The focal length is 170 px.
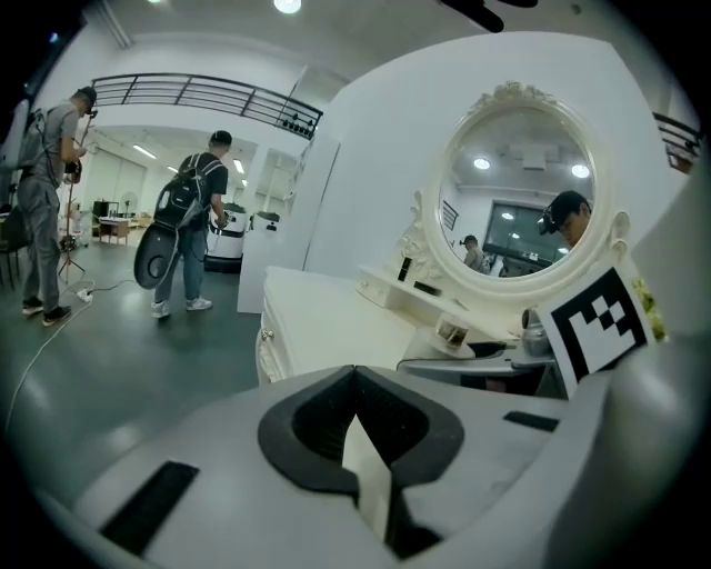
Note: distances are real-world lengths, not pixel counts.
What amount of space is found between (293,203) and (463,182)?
4.448 ft

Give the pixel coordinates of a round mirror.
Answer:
(518, 190)

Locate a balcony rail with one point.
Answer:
[199, 95]

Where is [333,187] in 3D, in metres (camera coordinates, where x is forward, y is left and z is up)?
(1.299, 0.185, 0.822)

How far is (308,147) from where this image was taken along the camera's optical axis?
1.406 meters

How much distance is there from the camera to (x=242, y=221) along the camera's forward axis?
2.128 meters

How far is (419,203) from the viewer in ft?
1.734

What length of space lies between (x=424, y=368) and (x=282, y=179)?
3.992 m

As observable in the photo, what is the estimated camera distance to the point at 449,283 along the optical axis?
430mm

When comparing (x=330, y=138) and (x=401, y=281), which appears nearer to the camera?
(x=401, y=281)

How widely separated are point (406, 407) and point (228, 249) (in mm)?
2750

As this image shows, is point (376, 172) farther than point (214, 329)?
No

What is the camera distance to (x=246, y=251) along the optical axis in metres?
1.324

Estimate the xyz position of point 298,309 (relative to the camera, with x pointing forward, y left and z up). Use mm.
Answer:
(331, 117, -52)

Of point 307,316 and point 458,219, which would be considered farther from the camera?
point 458,219

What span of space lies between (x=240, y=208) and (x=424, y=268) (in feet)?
8.907

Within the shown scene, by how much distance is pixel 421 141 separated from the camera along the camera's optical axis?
23.29 inches

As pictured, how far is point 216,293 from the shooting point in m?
1.552

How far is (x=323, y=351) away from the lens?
0.769ft
